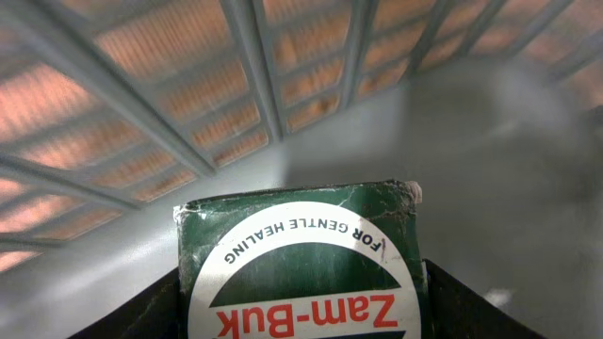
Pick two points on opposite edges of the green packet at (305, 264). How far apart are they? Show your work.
Real size ≈ 5.9 cm
Edge pixels: (179, 272), (419, 258)
Size in the image = √((419 − 179)² + (272 − 258)²) = 240 px
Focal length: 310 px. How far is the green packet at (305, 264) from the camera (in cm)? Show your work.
Depth = focal length × real size ÷ size in the image = 310 × 5.9 ÷ 240 = 7.6 cm
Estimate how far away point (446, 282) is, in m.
0.076
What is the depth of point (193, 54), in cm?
7.5
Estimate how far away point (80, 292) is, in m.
0.142
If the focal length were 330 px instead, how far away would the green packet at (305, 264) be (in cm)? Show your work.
Depth = focal length × real size ÷ size in the image = 330 × 5.9 ÷ 240 = 8.1 cm
